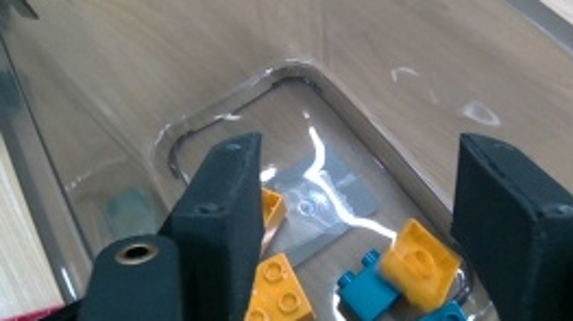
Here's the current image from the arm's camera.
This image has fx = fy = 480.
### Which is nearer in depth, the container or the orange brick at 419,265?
the orange brick

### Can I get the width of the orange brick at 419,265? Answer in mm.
roughly 31 mm

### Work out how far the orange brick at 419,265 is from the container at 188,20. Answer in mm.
roughly 177 mm

